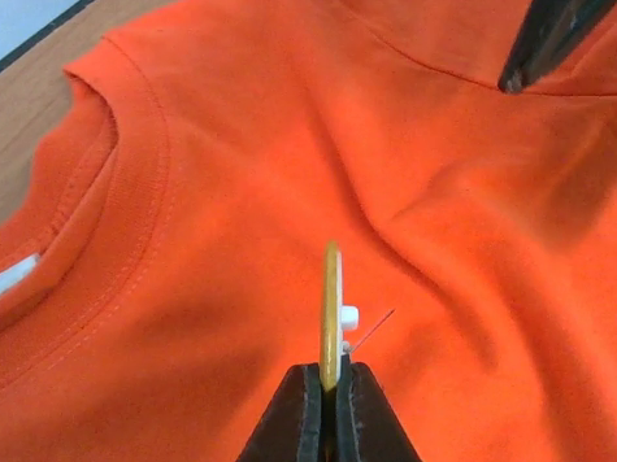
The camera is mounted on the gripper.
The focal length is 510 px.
- Verify: the orange T-shirt at pixel column 207, row 197 has smaller depth from the camera than the brooch at pixel column 330, row 304.
- No.
- What's the z-distance of pixel column 574, row 366 from the camera?
- 140 millimetres.
- Tell me the distance between the camera and pixel column 482, row 405.
- 139 millimetres.
- What's the distance to pixel column 111, row 203 from the camera position?
- 178 millimetres.
- Along the viewing direction, how far away is pixel column 282, row 204?
- 177 millimetres.
